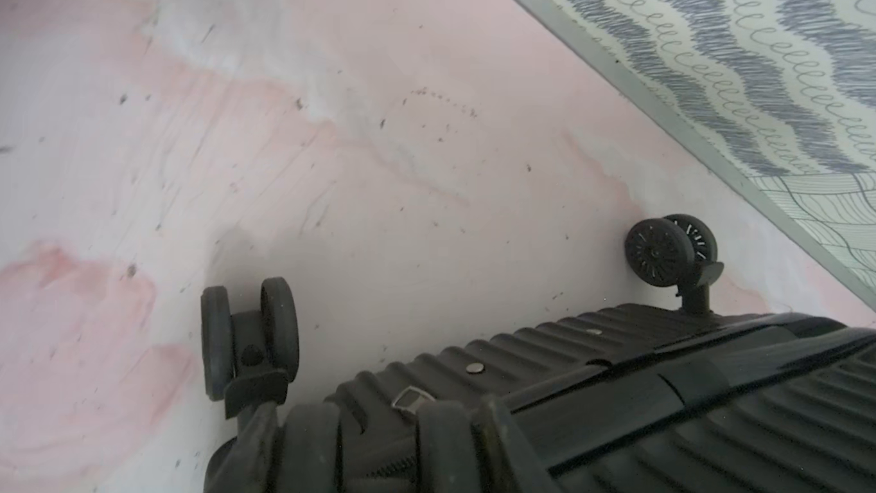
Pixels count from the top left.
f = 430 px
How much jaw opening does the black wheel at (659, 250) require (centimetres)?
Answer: 4.8 cm
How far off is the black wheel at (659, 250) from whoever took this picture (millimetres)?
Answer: 332 mm
